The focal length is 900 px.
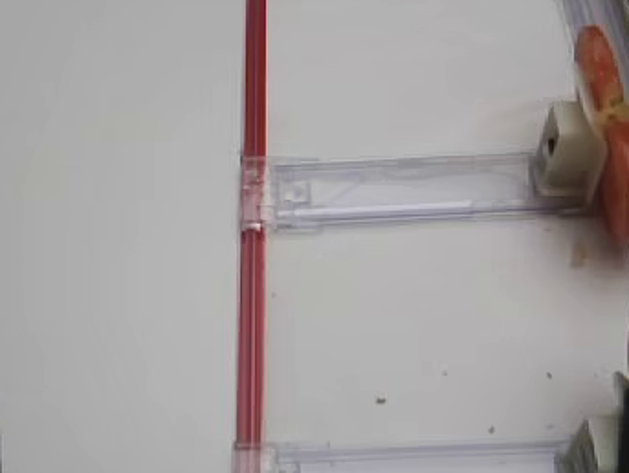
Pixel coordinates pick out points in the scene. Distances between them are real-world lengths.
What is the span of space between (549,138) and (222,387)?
0.171 metres

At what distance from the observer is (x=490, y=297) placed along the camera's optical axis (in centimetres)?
37.3

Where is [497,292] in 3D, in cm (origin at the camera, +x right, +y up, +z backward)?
(7.6, -2.3, -37.4)

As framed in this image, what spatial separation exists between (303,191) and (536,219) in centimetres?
10.3

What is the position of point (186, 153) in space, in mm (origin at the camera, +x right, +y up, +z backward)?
(-60, 39, -422)

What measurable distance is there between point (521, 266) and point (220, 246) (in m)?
0.129

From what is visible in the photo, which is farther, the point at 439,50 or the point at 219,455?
the point at 439,50

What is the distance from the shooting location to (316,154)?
1.371 feet

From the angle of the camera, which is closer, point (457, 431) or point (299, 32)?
point (457, 431)

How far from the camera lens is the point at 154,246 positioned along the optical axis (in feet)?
1.289

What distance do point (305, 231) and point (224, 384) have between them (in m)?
0.079

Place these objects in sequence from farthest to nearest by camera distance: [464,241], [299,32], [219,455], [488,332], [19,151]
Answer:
[299,32] > [19,151] > [464,241] > [488,332] > [219,455]

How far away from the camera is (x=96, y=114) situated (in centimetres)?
43.8

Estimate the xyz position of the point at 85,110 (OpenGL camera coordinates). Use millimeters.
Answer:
(-112, 61, -439)

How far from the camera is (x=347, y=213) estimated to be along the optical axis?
1.309ft

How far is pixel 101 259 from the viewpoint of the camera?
0.390 metres

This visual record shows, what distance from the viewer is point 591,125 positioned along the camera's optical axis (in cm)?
35.6

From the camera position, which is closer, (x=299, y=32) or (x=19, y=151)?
(x=19, y=151)

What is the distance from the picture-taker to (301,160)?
417 mm

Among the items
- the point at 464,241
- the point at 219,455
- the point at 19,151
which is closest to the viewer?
the point at 219,455

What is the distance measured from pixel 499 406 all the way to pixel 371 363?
5.2cm

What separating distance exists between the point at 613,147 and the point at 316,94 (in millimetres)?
152

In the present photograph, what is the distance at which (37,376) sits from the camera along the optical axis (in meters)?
0.360
